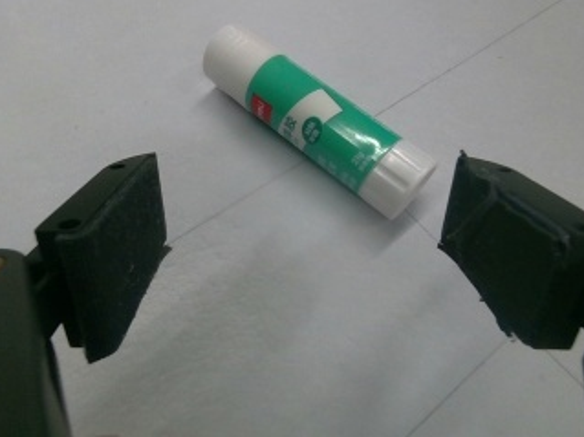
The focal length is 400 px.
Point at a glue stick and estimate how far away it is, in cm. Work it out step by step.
Location: (379, 165)
Edge pixels: (294, 143), (333, 90)
Size in pixels = sqrt((333 - 294)^2 + (143 - 90)^2) = 66 px
Physical size: about 2.3 cm
Distance from the camera = focal length * physical size / size in pixels = 400 * 2.3 / 66 = 13.9 cm
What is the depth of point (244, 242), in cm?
14.0
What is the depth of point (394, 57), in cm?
18.2
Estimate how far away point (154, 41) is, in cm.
18.5
